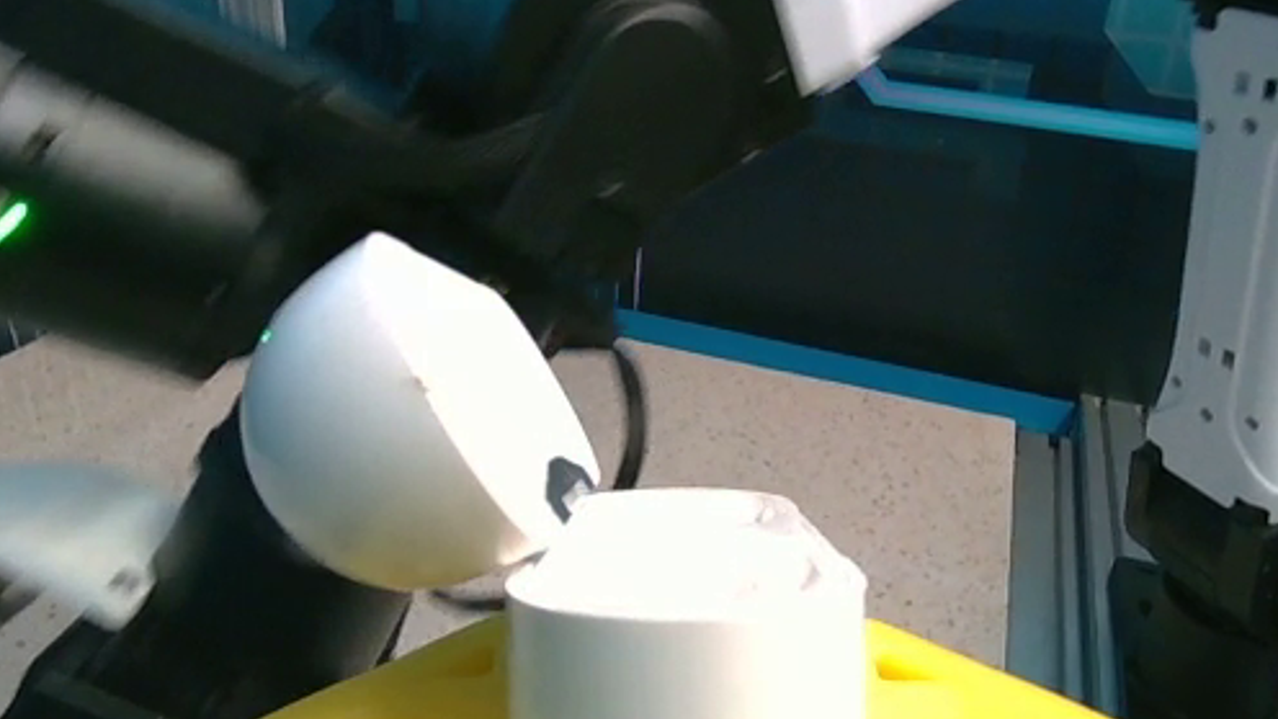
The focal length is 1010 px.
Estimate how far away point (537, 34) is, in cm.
18.5
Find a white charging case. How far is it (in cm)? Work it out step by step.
Position in the image: (676, 697)
Opposite edges: (511, 707), (864, 707)
Span in the image = 864 - 511 = 353 px
Actual span ≈ 1.9 cm
Depth = focal length · actual span / span in the image = 1010 · 1.9 / 353 = 5.4 cm
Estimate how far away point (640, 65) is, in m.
0.185
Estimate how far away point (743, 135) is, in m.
0.210
